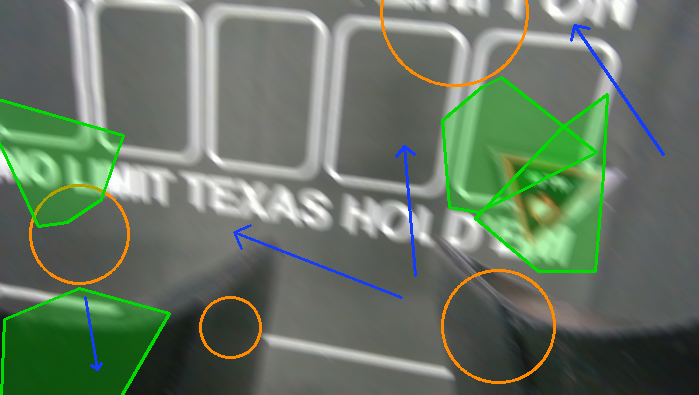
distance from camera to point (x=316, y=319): 25.2 cm
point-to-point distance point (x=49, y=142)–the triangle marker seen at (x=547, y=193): 32.9 cm
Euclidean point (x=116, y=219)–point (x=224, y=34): 15.2 cm
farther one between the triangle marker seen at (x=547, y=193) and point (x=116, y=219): point (x=116, y=219)
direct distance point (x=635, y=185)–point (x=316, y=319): 21.5 cm
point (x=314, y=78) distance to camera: 21.1 cm
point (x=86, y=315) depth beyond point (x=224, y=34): 6.8 cm
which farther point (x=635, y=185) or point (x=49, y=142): point (x=49, y=142)
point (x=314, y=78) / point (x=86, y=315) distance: 25.8 cm
